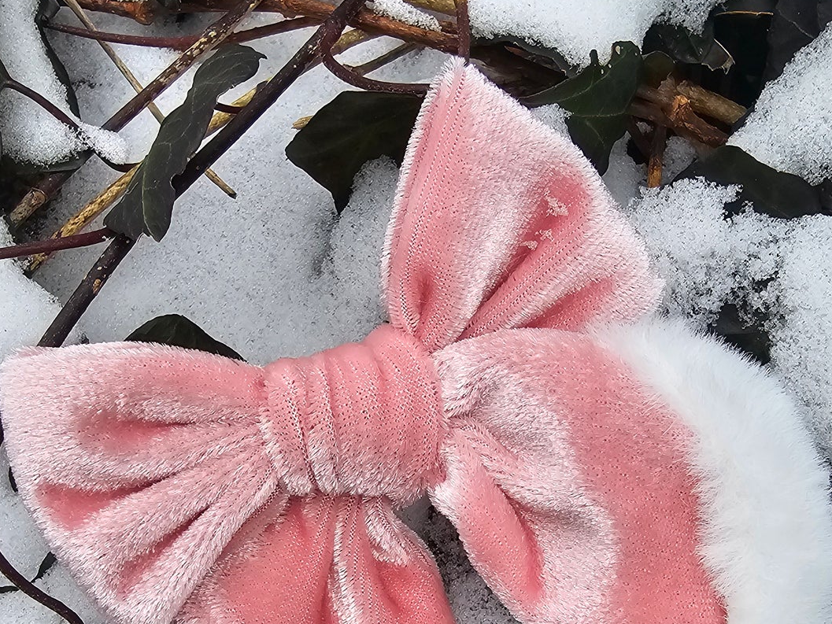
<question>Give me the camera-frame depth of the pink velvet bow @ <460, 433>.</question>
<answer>0.167 meters</answer>
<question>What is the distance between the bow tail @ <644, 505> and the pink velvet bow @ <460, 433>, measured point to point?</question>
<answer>0.025 meters</answer>
